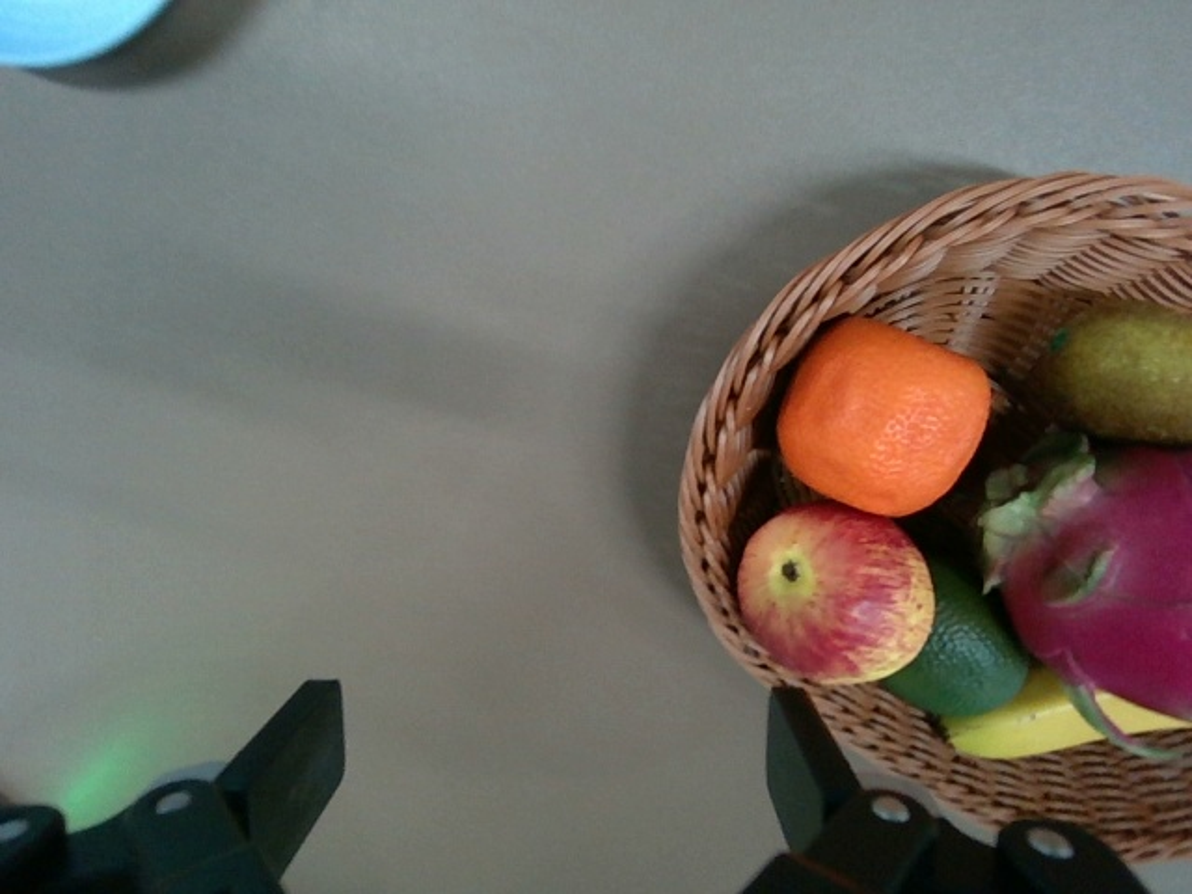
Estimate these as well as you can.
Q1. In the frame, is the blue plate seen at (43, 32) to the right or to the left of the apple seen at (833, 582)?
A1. left

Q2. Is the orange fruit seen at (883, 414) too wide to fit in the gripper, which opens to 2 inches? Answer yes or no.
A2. yes

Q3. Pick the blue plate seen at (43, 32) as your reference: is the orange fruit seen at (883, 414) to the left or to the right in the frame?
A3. right

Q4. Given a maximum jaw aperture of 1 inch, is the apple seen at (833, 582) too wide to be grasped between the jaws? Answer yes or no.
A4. yes

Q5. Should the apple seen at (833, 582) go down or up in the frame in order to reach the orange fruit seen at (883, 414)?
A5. up

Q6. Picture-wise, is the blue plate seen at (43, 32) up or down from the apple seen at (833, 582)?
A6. up

